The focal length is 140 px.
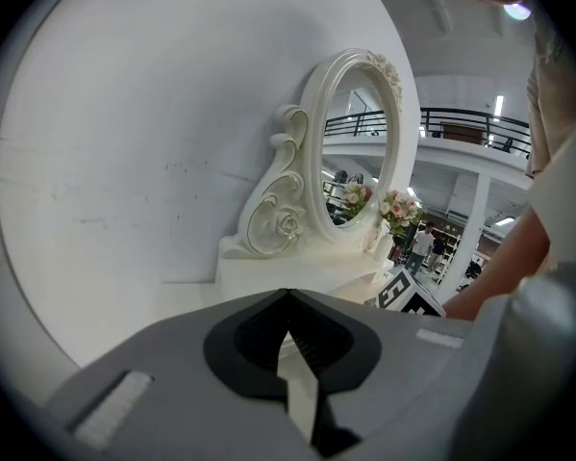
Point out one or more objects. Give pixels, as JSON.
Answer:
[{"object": "oval mirror", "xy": [356, 140]}]

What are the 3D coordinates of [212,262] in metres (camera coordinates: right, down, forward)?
(-0.172, 0.074, 0.305)

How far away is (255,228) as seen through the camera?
280 mm

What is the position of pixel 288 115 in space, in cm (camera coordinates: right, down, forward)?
(0.3, -21.2, 22.2)

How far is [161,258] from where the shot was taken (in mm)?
242

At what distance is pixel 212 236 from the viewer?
0.287 m

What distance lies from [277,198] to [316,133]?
0.156 metres

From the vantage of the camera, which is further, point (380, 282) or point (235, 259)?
point (380, 282)

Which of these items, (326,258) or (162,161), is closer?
(162,161)

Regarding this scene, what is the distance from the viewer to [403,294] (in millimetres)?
138

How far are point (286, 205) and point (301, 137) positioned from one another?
141 mm

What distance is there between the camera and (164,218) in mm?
224

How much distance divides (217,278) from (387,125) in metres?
0.811

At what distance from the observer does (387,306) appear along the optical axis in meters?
0.152

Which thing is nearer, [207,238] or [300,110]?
[300,110]

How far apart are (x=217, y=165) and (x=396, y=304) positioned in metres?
0.347

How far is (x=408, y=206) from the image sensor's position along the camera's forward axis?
0.429m

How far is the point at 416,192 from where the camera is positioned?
3532 mm
